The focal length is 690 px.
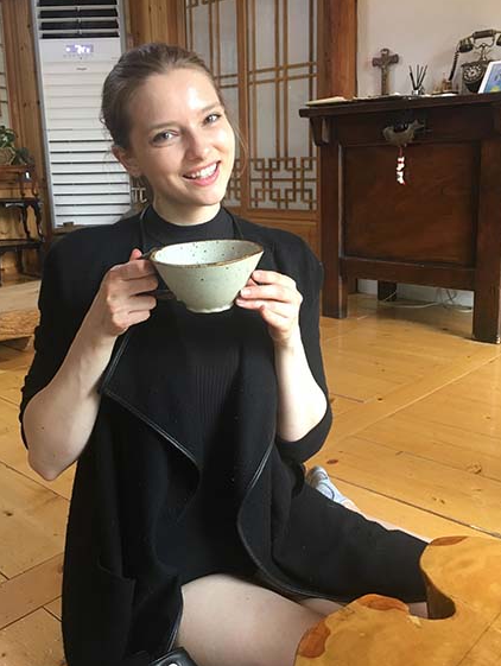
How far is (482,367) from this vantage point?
2554 millimetres

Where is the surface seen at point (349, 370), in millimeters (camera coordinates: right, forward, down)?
(369, 2585, 141)

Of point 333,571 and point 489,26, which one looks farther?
point 489,26

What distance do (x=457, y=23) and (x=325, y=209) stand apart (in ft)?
3.59

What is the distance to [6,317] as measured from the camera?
273 centimetres

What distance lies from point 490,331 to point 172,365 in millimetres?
2241

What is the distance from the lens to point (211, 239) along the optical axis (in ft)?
3.07

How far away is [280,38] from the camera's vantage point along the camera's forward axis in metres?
4.08

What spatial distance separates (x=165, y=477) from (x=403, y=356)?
199cm

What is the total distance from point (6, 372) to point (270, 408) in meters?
2.06

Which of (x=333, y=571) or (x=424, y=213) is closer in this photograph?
(x=333, y=571)

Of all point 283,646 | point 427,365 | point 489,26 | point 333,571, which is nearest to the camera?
point 283,646

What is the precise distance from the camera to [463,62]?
10.8 feet

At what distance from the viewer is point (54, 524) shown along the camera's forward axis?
5.21 feet

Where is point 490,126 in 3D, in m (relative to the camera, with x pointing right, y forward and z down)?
(0.93, 2.67, -0.80)

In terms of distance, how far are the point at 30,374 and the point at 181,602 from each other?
0.37 m

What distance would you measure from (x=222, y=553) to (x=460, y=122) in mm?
2306

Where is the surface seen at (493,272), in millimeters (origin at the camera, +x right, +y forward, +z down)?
(976, 2793, -244)

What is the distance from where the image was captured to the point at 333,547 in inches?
38.7

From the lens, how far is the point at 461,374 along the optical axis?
248 cm

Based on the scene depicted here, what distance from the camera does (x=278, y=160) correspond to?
14.0 feet

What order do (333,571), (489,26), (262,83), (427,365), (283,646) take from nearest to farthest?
1. (283,646)
2. (333,571)
3. (427,365)
4. (489,26)
5. (262,83)
